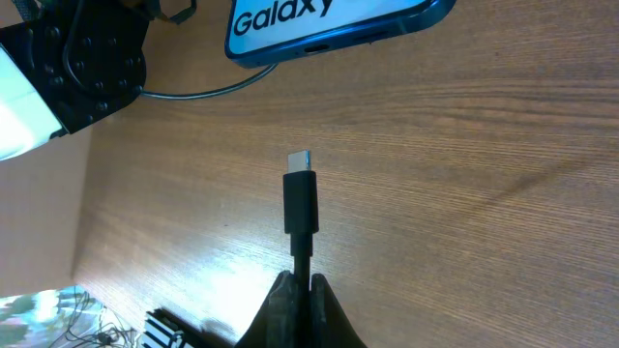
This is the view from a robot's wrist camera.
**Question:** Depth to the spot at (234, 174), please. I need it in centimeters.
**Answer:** 44.6

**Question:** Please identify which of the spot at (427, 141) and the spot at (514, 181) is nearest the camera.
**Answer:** spot at (514, 181)

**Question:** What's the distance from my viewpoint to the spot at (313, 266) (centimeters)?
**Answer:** 35.9

